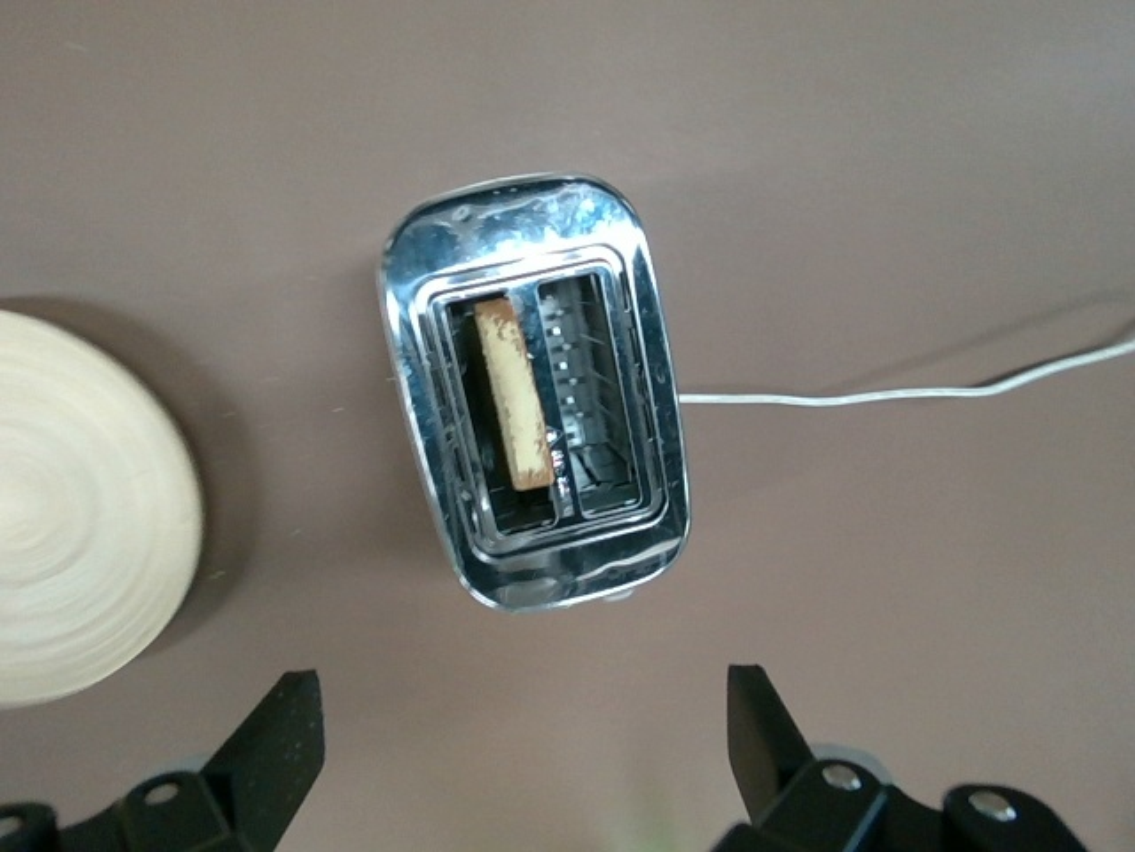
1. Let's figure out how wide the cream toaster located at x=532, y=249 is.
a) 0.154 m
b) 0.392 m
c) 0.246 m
a) 0.154 m
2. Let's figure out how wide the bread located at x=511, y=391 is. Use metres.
0.025 m
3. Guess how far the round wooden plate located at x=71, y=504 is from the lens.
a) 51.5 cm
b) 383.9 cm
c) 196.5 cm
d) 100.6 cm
a) 51.5 cm
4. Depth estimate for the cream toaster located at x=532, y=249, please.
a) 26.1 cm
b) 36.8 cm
b) 36.8 cm
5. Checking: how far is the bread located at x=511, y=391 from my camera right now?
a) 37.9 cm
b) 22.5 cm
a) 37.9 cm
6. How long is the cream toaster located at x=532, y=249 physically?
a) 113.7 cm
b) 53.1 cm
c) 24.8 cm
c) 24.8 cm
